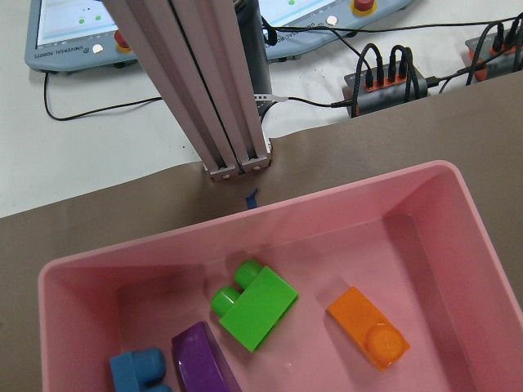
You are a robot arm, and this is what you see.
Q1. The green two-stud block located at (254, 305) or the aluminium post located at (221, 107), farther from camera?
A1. The green two-stud block

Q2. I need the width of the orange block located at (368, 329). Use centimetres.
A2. About 3.2 cm

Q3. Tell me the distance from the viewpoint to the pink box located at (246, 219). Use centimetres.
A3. About 29.2 cm

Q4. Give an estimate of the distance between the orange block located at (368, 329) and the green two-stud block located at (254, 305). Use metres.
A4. About 0.098 m

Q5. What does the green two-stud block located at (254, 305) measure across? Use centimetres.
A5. About 6.6 cm

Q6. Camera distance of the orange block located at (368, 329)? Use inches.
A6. About 12.1 in

